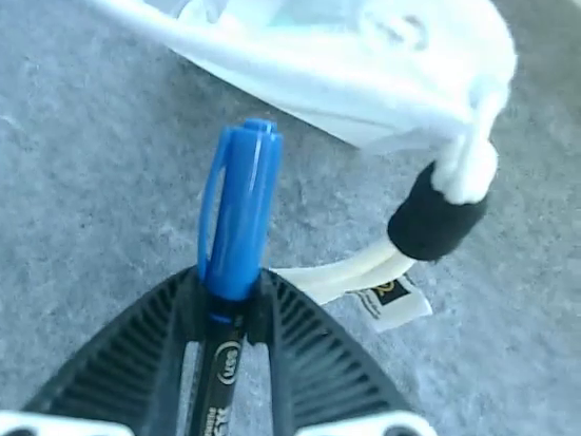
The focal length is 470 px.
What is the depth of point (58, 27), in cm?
28.5
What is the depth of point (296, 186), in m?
0.27
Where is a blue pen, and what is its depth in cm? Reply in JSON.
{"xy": [249, 148], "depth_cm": 11.6}
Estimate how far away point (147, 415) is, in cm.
8.0
